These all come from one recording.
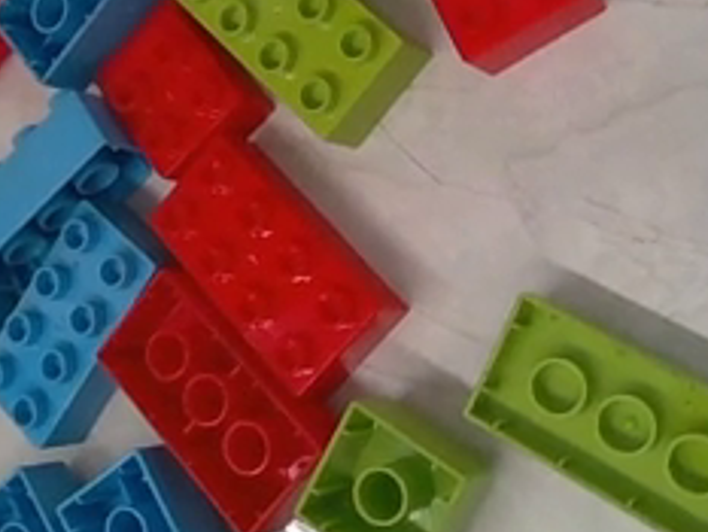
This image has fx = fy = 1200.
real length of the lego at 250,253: 0.067m
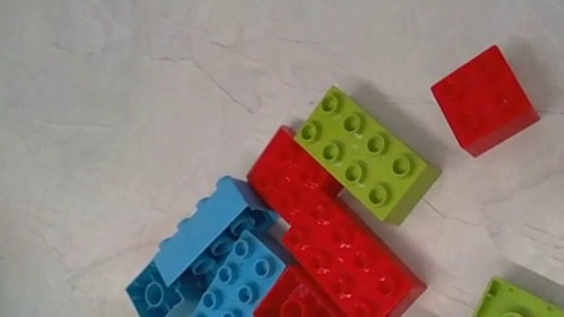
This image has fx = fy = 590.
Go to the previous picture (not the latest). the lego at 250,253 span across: 0.036m
